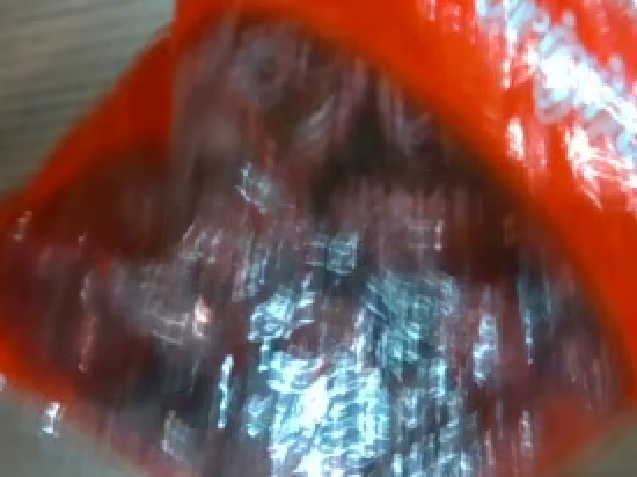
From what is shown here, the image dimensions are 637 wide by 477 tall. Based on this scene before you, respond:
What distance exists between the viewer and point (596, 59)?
3.09 inches

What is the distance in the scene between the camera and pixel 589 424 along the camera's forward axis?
0.10 metres

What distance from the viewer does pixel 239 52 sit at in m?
0.10

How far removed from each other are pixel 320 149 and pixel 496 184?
0.85 inches

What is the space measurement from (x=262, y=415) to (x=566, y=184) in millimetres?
52

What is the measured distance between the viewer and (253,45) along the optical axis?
0.310 ft

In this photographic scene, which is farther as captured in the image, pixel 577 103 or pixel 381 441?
pixel 381 441

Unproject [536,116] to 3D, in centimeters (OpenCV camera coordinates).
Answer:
(2.4, -1.4, 8.2)

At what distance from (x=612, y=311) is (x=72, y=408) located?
0.08 meters

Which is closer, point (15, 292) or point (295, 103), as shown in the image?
point (295, 103)

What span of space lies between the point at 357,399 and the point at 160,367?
1.12 inches

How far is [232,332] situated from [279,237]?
1.5cm

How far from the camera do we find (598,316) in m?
0.09

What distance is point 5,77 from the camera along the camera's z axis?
0.14 metres

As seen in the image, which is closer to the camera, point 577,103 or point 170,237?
point 577,103

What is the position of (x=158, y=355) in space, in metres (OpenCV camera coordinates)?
(-0.022, 0.016, 0.107)

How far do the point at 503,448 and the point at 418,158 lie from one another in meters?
0.04

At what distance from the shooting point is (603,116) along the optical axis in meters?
0.08

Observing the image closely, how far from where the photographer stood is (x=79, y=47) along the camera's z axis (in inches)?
5.23

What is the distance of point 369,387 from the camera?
9.8 cm

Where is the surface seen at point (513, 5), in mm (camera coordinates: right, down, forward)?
(21, -25, 81)
